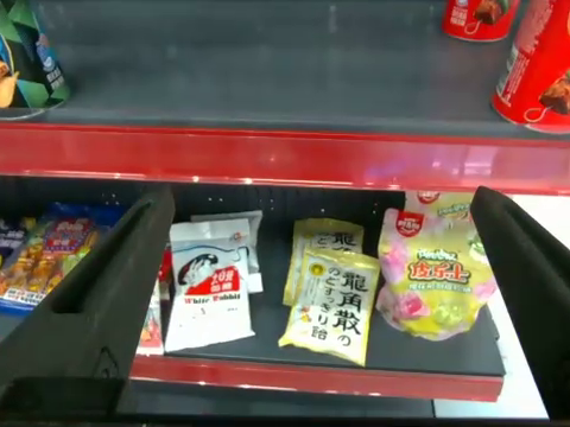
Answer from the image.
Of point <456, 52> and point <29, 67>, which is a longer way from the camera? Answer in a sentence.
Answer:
Checking point <456, 52> against point <29, 67>, the farther from the camera turns out to be point <456, 52>.
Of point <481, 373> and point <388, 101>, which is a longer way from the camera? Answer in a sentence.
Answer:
Checking point <481, 373> against point <388, 101>, the farther from the camera turns out to be point <481, 373>.
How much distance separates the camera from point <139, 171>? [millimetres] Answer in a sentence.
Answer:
Point <139, 171> sits 295 mm from the camera.
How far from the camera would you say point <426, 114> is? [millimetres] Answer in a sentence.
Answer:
The camera's distance to point <426, 114> comes out to 284 mm.
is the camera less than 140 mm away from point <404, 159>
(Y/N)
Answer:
N.
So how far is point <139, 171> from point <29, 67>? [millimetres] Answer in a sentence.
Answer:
As the crow flies, point <139, 171> to point <29, 67> is 103 mm.
